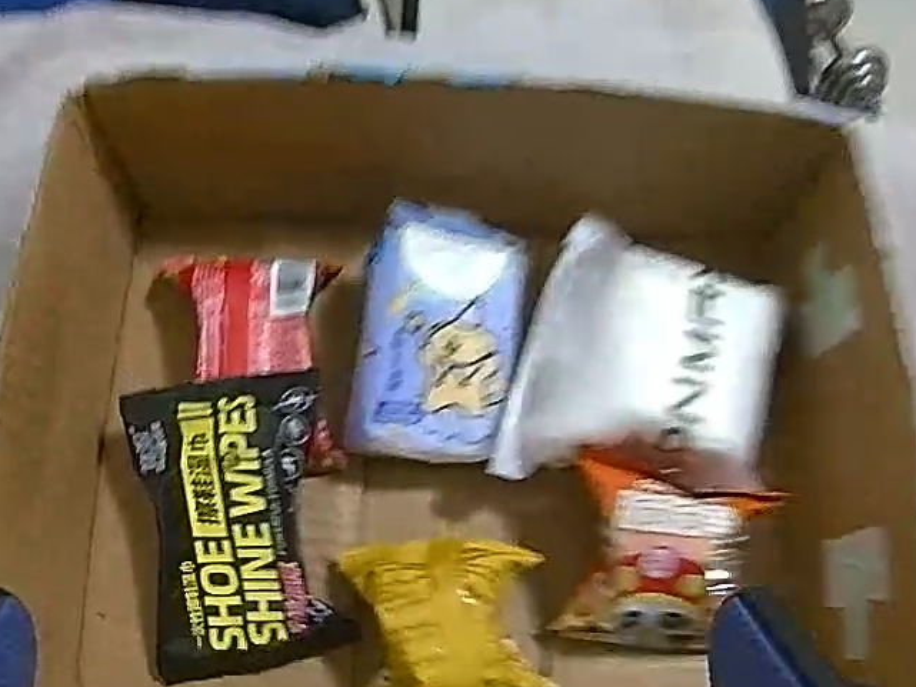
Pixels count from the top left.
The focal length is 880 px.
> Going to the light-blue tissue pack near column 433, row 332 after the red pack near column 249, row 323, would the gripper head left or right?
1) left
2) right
2)
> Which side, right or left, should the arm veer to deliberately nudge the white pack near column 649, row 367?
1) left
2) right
2)
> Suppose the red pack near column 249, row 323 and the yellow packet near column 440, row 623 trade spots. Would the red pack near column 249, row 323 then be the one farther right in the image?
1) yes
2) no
1)
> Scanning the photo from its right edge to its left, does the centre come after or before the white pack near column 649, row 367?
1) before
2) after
2)
